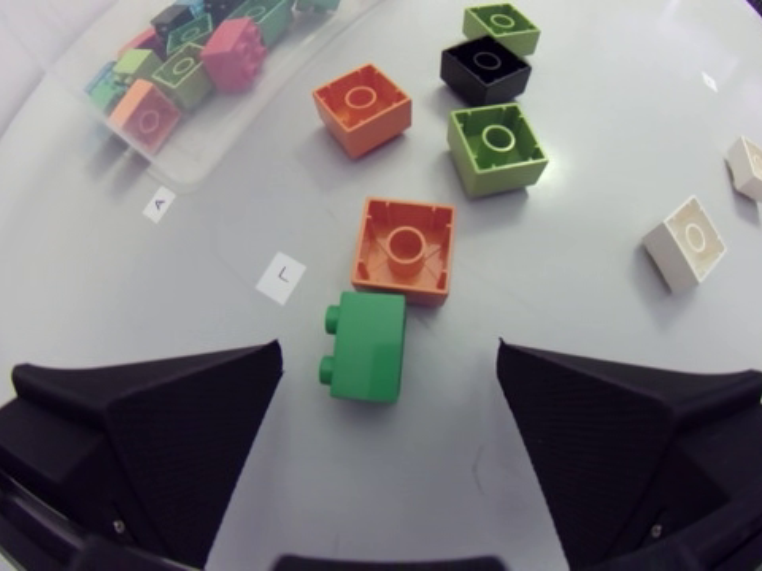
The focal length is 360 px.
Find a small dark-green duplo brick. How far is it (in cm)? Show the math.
Pixel: (369, 349)
Edges: (357, 399), (367, 292)
Size in the image = sqrt((367 - 357)^2 + (399 - 292)^2) = 107 px
True size: about 3.1 cm
Distance from the camera = focal length * true size / size in the image = 360 * 3.1 / 107 = 10.4 cm
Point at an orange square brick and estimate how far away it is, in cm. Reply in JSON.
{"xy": [407, 251], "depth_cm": 12.8}
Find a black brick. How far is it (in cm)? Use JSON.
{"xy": [484, 67], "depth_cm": 14.5}
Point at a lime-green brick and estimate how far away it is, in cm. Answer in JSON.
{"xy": [497, 146], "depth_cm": 14.0}
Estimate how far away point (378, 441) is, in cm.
11.8
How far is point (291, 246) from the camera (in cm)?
14.4
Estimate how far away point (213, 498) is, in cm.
6.2
